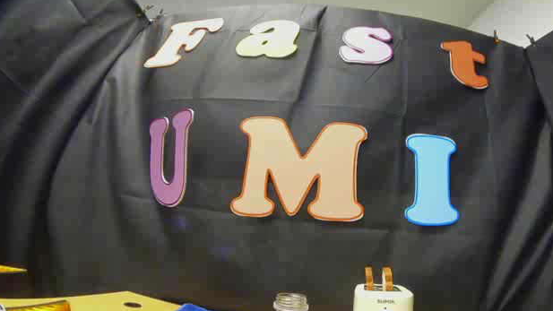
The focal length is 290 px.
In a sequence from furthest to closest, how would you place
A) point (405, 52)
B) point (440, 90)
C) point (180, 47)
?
point (180, 47), point (405, 52), point (440, 90)

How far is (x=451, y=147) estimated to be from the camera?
74.8 centimetres

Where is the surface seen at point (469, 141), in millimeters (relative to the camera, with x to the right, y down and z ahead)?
(588, -74, 751)

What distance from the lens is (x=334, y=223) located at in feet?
2.40

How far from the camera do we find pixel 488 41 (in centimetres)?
102.5

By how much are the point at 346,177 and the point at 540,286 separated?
71.8cm

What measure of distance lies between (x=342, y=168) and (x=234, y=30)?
2.724 feet

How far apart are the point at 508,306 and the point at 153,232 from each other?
112.1 cm

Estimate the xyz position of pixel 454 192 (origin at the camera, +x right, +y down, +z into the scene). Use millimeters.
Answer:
(502, 107, 695)

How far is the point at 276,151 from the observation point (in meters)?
0.83

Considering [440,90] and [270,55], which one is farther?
[270,55]

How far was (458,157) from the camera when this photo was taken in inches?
28.90

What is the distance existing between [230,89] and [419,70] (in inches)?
26.13

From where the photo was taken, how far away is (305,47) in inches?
39.99

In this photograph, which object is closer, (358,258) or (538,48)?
(358,258)

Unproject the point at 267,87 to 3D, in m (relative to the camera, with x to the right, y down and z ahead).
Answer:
(-0.040, -0.254, 0.936)

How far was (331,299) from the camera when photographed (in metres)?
0.68

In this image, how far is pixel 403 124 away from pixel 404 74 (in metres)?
0.25

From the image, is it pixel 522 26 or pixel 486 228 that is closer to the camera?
pixel 486 228

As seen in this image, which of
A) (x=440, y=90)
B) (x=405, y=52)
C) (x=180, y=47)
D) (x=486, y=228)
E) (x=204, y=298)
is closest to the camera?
(x=486, y=228)

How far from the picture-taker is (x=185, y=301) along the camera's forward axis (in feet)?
2.50

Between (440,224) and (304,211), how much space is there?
0.38 m

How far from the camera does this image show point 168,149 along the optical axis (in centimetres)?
89.7
